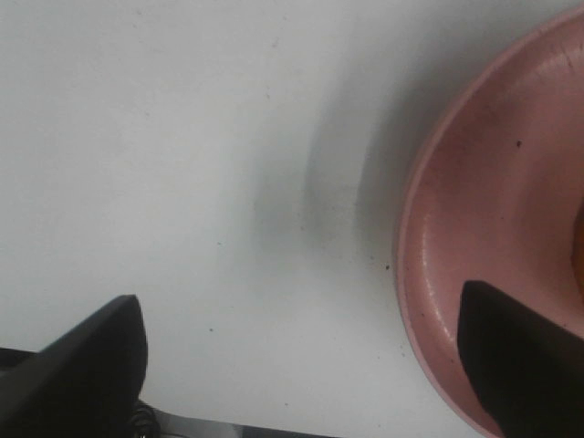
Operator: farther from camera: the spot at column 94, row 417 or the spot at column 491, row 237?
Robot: That would be the spot at column 491, row 237.
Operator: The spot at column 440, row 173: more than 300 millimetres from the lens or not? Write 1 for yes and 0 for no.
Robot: 0
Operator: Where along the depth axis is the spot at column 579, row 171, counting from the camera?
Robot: The depth is 204 millimetres.
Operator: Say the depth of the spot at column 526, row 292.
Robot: That's 215 millimetres.
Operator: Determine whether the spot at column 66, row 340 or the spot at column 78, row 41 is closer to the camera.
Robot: Looks like the spot at column 66, row 340.
